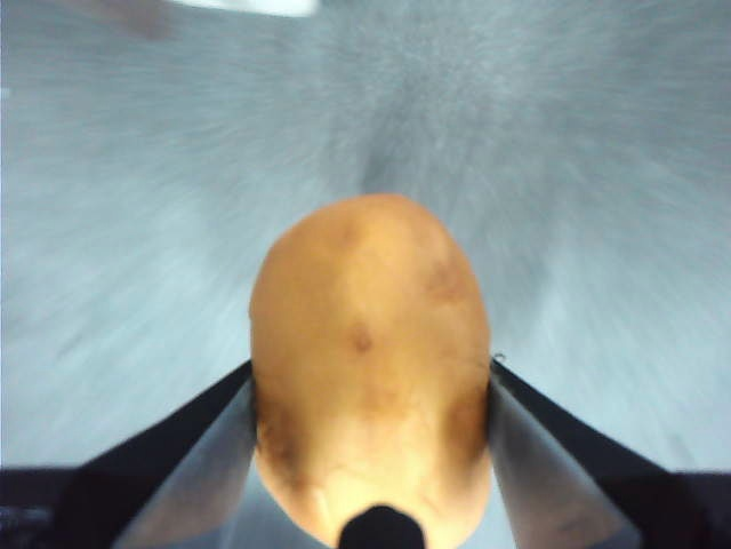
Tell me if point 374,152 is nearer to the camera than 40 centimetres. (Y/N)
Y.
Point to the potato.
371,367
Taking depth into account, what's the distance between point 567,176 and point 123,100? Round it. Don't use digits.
Sixteen centimetres.
